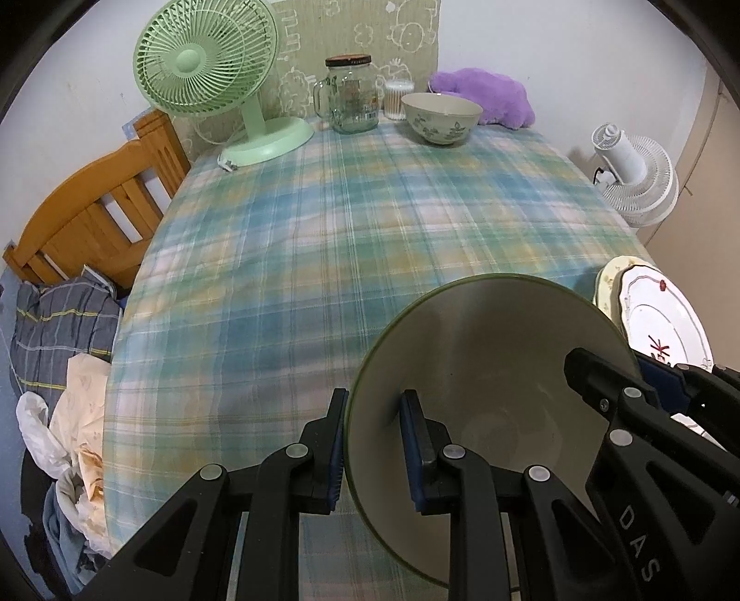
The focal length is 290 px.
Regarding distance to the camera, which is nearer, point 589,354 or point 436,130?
point 589,354

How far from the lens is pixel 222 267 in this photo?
0.260 m

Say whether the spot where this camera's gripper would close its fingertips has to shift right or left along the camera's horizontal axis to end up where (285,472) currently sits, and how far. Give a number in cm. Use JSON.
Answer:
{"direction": "left", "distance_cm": 2.3}

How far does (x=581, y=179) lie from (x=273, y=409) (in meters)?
0.553

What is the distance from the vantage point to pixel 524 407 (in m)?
0.134

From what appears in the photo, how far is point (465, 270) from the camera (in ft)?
0.807

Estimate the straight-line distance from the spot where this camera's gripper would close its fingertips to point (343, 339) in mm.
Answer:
91

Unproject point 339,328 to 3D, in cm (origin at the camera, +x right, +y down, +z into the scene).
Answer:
(-2.6, 0.4, 22.1)

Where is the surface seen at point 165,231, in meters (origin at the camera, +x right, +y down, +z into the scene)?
(-0.288, -0.127, 0.304)

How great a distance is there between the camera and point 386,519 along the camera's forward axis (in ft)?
0.271

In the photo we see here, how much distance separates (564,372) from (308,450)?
0.116 meters

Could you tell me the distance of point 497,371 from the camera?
0.137 m

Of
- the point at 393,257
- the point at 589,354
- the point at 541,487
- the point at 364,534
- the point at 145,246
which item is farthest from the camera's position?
the point at 145,246

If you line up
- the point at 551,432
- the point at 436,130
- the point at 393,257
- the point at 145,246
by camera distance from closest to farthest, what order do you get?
the point at 551,432
the point at 393,257
the point at 436,130
the point at 145,246

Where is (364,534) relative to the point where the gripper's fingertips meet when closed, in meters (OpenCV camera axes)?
(-0.005, 0.102, 0.017)

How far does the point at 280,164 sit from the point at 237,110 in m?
0.239

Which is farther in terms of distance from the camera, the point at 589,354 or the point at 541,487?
the point at 589,354

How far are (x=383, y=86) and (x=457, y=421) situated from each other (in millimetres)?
546

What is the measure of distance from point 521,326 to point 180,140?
70.0 centimetres

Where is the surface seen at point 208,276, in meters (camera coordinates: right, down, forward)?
(-0.170, -0.048, 0.256)

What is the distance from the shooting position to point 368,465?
0.094m

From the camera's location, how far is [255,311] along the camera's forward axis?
0.762 ft

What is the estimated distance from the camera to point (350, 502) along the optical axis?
159 mm

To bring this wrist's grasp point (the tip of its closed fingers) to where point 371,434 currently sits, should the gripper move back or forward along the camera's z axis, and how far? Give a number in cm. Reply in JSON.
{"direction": "back", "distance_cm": 3.0}

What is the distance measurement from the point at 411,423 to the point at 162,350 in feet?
0.805

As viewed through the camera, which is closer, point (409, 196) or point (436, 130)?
point (409, 196)

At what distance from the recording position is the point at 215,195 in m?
0.333
